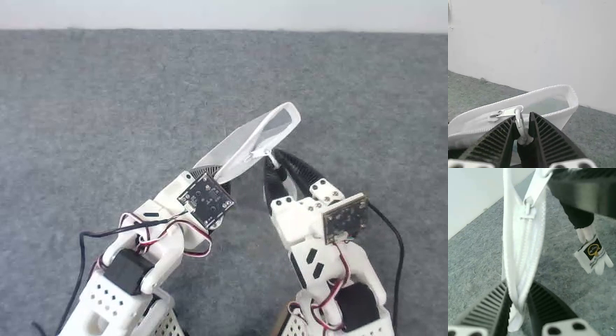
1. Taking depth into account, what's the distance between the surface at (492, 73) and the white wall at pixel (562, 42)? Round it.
11 inches
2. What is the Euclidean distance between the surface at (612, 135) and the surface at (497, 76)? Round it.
16 inches
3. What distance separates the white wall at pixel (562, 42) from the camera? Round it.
17 inches
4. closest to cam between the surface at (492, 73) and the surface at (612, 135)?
the surface at (612, 135)
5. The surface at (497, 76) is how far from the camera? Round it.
22 inches
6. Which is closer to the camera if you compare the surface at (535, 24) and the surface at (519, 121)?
the surface at (519, 121)
